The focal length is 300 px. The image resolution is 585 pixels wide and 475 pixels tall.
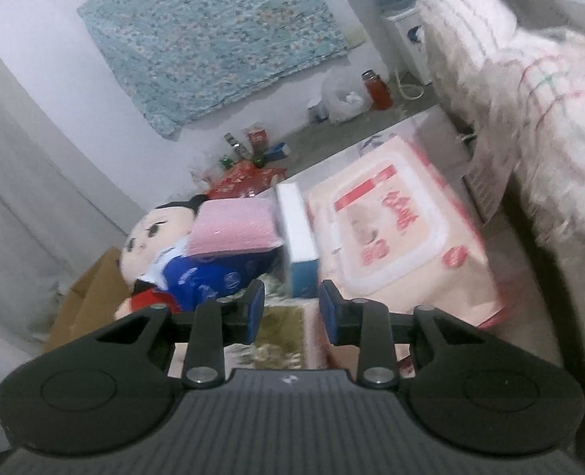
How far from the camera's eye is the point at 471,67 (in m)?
0.149

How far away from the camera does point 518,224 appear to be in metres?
0.198

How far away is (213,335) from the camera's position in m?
0.076

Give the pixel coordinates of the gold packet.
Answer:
[282,332]

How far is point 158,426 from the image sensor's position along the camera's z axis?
0.043 metres

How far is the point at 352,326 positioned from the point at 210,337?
4.6 cm

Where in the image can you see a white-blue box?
[298,232]

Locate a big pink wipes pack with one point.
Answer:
[399, 244]

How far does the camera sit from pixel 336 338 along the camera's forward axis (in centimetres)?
9.6

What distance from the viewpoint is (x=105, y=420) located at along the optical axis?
0.041 meters

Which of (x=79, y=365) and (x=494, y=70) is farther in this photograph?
(x=494, y=70)

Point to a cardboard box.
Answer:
[85, 292]

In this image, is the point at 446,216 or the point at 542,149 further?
the point at 446,216

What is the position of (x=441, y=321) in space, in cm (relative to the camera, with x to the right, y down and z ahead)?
(4.5, 2.6, 8.0)

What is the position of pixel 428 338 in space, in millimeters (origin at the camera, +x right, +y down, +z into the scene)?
(36, 27, 72)

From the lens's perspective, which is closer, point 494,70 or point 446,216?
point 494,70

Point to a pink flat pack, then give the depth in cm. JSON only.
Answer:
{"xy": [234, 232], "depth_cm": 28.8}

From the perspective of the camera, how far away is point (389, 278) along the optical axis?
200 millimetres

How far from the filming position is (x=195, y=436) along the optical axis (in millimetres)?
41

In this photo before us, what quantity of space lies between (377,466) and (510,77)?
0.183 meters
